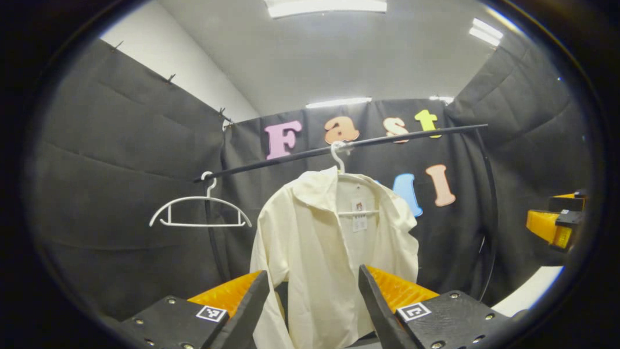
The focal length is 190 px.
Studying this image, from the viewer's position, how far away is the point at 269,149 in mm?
1288

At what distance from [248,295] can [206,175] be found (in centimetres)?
54.2

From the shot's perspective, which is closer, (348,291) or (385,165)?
(348,291)

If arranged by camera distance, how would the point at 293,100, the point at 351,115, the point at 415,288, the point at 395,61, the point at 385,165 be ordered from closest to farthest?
the point at 415,288 < the point at 385,165 < the point at 351,115 < the point at 395,61 < the point at 293,100

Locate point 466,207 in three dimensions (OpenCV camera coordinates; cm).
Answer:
(91.3, 21.5, 77.7)

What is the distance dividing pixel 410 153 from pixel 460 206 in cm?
48.1

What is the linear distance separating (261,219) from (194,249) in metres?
0.799

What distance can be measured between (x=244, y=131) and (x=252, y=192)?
58.2 cm

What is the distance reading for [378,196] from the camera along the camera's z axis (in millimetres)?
468

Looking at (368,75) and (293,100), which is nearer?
(368,75)

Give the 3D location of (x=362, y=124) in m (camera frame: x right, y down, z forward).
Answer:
(0.360, -0.390, 1.206)

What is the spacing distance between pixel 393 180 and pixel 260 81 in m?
2.513

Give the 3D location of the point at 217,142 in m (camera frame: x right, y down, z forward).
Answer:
(-0.713, -0.279, 1.284)

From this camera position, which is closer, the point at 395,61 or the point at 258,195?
the point at 258,195

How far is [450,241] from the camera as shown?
752 millimetres

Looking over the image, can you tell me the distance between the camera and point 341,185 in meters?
0.445

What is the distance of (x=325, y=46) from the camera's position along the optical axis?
73.25 inches

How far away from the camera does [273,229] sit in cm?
30.0

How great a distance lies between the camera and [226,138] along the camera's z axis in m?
1.359

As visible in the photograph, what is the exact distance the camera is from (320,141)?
1249 mm

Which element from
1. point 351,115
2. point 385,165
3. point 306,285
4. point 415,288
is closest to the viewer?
point 415,288

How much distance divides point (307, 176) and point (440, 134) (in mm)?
393

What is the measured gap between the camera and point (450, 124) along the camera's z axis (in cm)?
98.3
